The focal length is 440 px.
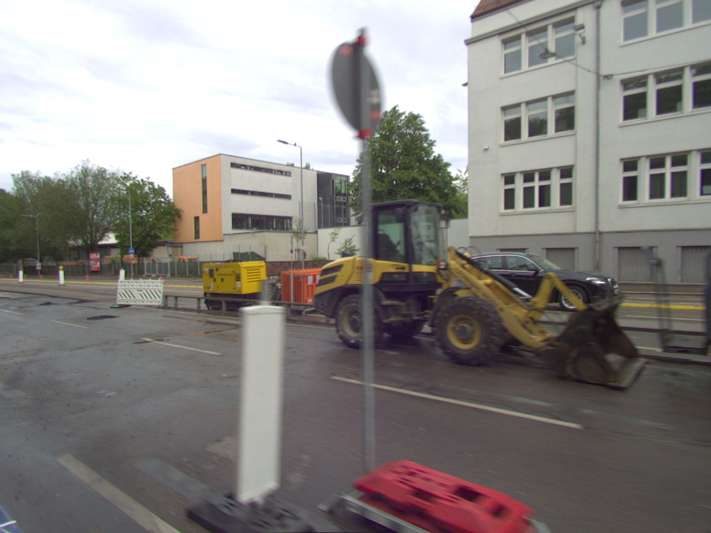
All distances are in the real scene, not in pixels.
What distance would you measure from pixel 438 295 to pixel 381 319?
107 centimetres

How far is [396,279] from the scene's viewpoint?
781 cm

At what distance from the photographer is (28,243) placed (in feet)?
242

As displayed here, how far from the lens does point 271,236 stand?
47.8 m

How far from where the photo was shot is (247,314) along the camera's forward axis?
13.2 meters

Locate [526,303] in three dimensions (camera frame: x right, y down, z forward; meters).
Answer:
(2.78, 0.59, 7.47)

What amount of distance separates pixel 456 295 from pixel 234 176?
5012cm

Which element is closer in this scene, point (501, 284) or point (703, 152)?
point (501, 284)

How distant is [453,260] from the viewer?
295 inches

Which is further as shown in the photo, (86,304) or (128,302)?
(86,304)

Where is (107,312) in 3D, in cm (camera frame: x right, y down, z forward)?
(-872, 156, 1498)

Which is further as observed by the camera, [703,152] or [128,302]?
[703,152]

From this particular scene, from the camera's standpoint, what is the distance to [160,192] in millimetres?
56149

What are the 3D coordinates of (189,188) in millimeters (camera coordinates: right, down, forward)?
(-21662, -9909, 56606)

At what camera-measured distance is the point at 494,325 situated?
6525mm

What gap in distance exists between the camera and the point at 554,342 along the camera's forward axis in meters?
6.03

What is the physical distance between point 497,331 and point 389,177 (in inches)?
1580

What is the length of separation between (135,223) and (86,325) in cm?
4856

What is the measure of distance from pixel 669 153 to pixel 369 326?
2059cm

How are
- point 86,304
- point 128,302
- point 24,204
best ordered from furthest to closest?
point 24,204 > point 86,304 > point 128,302

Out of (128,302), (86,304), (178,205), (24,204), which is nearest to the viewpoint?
(128,302)

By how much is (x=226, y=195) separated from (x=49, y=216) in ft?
99.5

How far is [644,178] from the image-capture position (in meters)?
22.1
